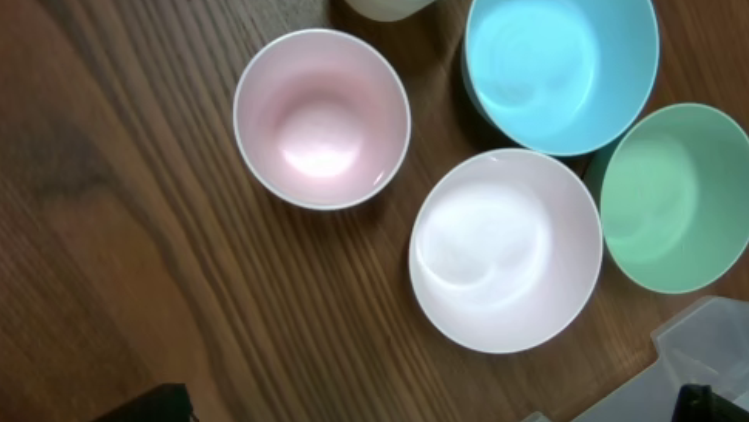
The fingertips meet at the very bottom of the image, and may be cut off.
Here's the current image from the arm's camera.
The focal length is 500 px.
left/right distance from the fingertips to the light blue cup
Measure in millimetres. Count right as positive.
+83

What is the forward (approach-axis) distance from the jaw tips to the light blue cup, in millimetres?
274

Measure how far the light blue cup sits above or below the gripper's centerline in the wrist view. Measure in millimetres. Use signs: + is up.
+39

